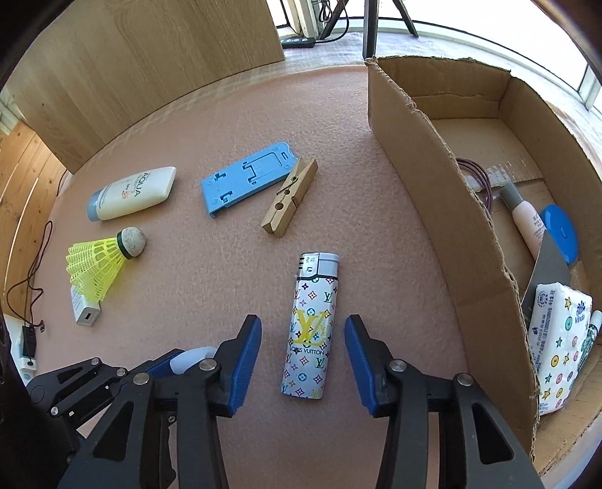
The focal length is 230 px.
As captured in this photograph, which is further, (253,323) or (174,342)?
(174,342)

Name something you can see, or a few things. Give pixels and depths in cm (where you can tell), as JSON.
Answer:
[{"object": "patterned white lighter", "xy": [308, 327], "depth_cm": 11.7}, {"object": "tissue pack", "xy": [560, 339]}, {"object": "blue plastic stand", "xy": [248, 181], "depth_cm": 15.9}, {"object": "wooden clothespin", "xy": [291, 196], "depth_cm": 14.1}, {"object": "cardboard box", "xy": [432, 181], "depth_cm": 9.6}, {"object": "bottle", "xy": [524, 222]}]

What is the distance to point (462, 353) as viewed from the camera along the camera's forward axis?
10.3 centimetres

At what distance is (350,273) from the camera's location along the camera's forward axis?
0.431ft

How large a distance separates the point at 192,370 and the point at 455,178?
0.125m

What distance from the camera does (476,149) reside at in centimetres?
13.3

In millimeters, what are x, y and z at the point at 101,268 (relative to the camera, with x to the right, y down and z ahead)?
(-169, 6, 142)

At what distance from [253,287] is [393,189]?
11.1cm

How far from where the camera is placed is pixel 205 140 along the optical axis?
0.649ft

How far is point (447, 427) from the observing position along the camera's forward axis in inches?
2.07

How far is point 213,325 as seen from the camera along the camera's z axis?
13.8 centimetres

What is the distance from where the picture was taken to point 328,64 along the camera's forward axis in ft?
0.696

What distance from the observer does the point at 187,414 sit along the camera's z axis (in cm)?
5.2

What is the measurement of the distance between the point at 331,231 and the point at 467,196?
8.4 cm

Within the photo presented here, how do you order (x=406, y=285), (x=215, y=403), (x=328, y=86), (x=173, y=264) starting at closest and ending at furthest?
1. (x=215, y=403)
2. (x=406, y=285)
3. (x=173, y=264)
4. (x=328, y=86)

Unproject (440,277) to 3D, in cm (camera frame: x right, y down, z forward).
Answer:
(8.1, 0.9, 11.9)

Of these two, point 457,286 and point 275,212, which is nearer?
point 457,286

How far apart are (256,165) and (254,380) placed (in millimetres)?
148
